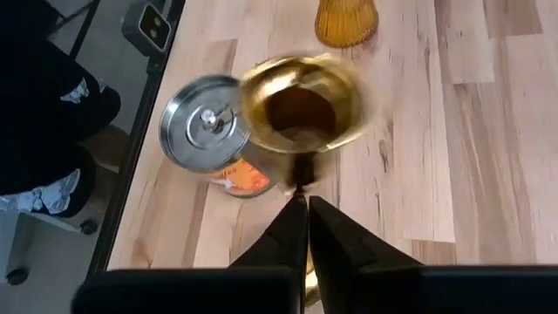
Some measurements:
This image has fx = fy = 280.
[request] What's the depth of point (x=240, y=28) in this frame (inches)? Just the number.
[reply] 14.2
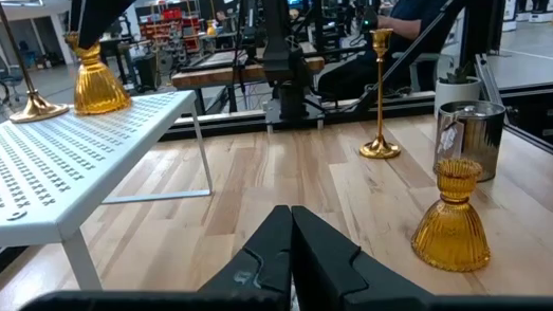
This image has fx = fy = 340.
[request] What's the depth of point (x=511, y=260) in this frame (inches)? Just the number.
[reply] 12.7
